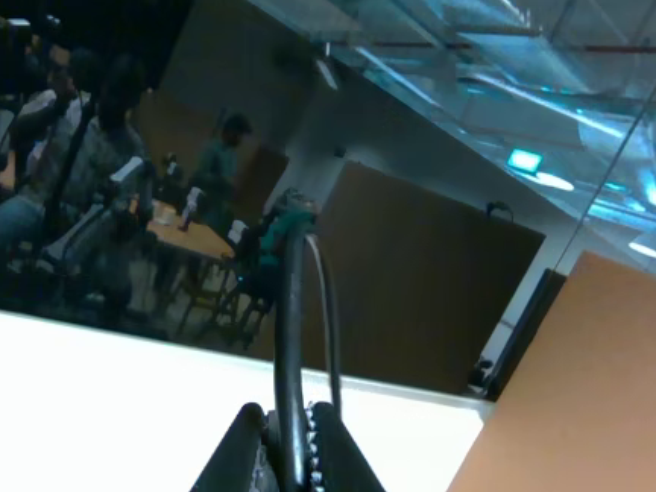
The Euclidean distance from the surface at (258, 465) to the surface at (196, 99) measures 24.8 inches.
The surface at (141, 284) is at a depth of 25.9 inches.
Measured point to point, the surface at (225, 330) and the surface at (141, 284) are 6.0 inches apart.
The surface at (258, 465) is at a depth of 3.0 inches.
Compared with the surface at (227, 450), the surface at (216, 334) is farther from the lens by 26.3 inches.
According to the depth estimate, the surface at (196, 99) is 25.2 inches from the camera.
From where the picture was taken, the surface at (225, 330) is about 29.4 inches away.
